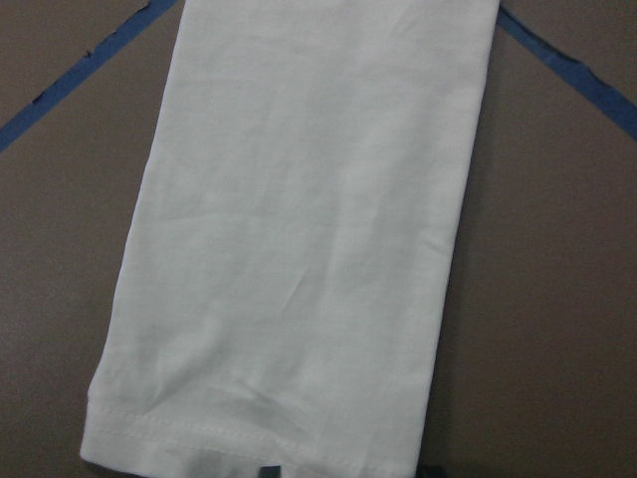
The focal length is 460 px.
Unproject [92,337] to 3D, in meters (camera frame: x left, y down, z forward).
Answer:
(0.087, 0.037, 0.178)

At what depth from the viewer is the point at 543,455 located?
5.83 inches

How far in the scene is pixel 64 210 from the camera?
0.191m

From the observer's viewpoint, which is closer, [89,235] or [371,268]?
[371,268]

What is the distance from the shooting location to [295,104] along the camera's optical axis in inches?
7.10

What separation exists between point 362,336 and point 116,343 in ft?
0.303

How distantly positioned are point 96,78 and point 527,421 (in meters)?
0.216

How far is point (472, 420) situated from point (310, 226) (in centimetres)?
8.6

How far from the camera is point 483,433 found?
0.498 feet

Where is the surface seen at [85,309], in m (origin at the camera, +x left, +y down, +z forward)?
(0.091, 0.026, 0.181)

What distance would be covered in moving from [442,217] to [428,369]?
0.053 metres

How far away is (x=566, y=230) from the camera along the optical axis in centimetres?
16.1

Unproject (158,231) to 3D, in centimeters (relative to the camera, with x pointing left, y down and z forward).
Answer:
(6.2, -0.4, 17.9)

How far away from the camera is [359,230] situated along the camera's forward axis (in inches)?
6.55

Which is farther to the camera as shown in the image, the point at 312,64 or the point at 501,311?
the point at 312,64

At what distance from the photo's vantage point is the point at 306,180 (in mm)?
173

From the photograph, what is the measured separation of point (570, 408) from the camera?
15.0cm

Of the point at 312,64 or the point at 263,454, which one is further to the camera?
the point at 312,64

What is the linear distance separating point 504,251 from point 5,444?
199mm

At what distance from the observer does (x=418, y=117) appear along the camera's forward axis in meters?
0.172

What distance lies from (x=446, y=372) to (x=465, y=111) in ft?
0.309
